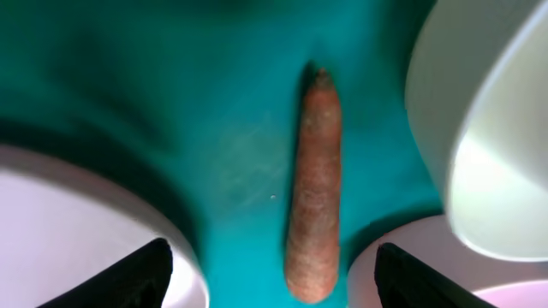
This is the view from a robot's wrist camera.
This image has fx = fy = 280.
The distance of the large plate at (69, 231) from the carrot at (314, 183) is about 12.1 centimetres.
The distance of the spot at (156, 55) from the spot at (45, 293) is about 16.9 centimetres.
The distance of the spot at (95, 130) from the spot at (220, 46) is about 5.9 centimetres.
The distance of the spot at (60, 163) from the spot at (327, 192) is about 9.9 centimetres.
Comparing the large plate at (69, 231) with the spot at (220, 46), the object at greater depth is the large plate at (69, 231).
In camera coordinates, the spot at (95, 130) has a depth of 10.6 centimetres.
